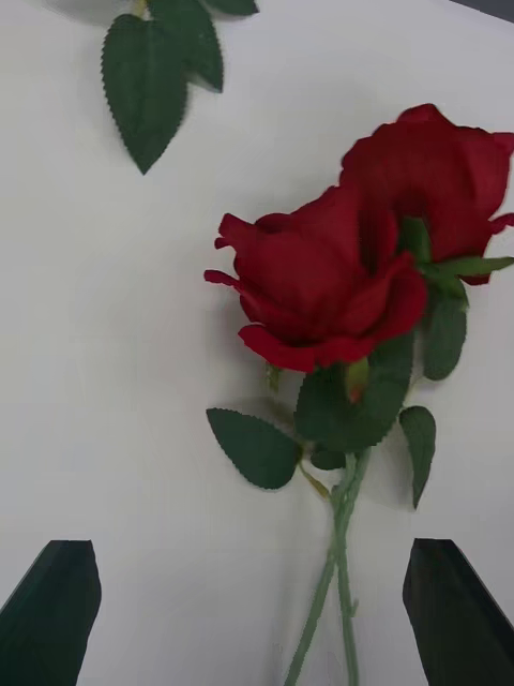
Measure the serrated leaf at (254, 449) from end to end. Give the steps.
Real size ≈ 5.3 cm
Opposite edges: (208, 417), (291, 475)
Apparent size = √((291 − 208)² + (475 − 417)²) = 101 px
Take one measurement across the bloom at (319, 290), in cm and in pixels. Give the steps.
Real size ≈ 6.0 cm
Opposite edges: (285, 215), (351, 361)
Apparent size = √((351 − 285)² + (361 − 215)²) = 160 px
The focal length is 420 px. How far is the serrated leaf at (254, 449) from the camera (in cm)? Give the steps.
Distance = focal length × real size / apparent size = 420 × 5.3 / 101 = 22.0 cm
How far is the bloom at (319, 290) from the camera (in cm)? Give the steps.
Distance = focal length × real size / apparent size = 420 × 6.0 / 160 = 15.8 cm
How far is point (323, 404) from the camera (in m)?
0.191
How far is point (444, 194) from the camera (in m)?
0.165
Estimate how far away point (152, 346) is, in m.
0.217
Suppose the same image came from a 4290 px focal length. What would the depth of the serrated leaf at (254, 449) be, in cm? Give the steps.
Distance = focal length × real size / apparent size = 4290 × 5.3 / 101 = 225.1 cm
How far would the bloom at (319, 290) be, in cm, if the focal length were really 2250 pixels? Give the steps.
Distance = focal length × real size / apparent size = 2250 × 6.0 / 160 = 84.4 cm
